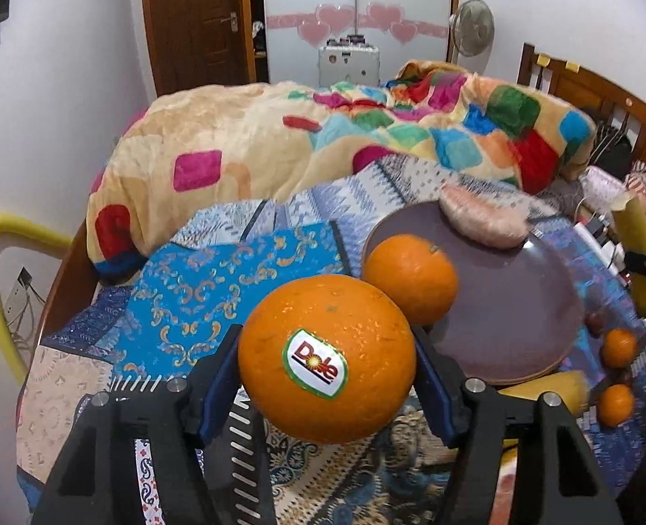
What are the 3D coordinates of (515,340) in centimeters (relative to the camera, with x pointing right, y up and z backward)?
(14.0, -5.8, -16.5)

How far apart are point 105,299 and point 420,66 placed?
119.4 centimetres

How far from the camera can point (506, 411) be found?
0.193 ft

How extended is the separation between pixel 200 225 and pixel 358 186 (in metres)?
0.237

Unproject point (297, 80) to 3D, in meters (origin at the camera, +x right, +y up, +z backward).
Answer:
(-0.177, 1.242, -1.644)

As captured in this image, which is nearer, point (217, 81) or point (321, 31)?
point (321, 31)

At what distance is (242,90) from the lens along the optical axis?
0.723m

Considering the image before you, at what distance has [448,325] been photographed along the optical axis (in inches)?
7.20

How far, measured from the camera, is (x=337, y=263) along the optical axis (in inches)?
9.39

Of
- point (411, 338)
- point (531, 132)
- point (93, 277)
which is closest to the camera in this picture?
point (411, 338)

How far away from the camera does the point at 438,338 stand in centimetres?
17.5

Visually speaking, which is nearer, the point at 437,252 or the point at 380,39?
the point at 437,252

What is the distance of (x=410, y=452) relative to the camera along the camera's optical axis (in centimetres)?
13.0

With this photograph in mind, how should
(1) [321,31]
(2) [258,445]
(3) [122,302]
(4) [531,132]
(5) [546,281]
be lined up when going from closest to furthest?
(2) [258,445] → (5) [546,281] → (3) [122,302] → (4) [531,132] → (1) [321,31]

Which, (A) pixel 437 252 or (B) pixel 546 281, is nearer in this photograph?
(A) pixel 437 252

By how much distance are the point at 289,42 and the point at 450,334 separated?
6.544ft

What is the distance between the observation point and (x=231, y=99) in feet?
2.103

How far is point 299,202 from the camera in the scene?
401mm

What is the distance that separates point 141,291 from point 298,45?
6.310 ft

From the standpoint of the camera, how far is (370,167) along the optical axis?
401 millimetres

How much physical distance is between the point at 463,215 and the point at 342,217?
182mm

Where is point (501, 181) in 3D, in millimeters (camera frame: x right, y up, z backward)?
(365, 164, -478)

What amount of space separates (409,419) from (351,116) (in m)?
0.664
